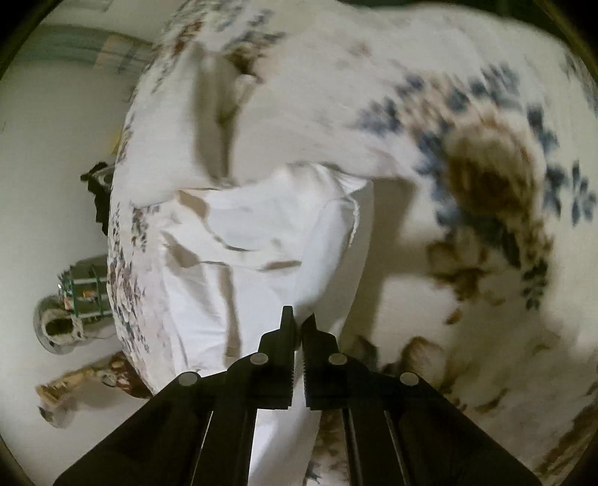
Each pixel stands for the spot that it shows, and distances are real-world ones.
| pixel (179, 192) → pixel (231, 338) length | 23.2cm. |
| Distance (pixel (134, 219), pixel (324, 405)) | 61.4cm. |
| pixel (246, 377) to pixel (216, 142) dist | 30.4cm. |
